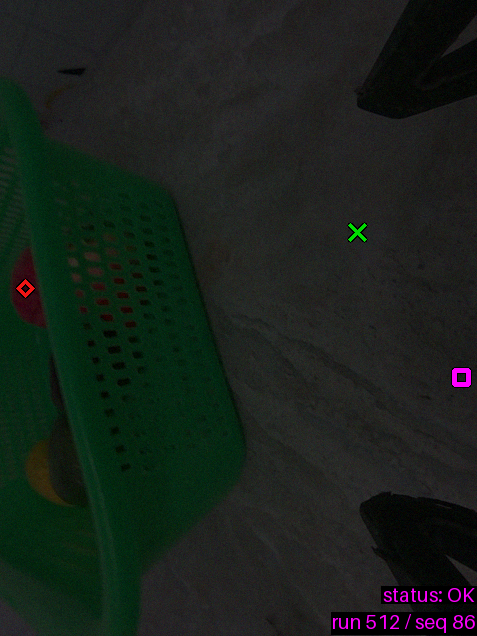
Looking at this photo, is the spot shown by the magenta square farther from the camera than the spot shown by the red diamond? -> no
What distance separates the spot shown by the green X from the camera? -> around 156 mm
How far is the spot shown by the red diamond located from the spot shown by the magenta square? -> around 266 mm
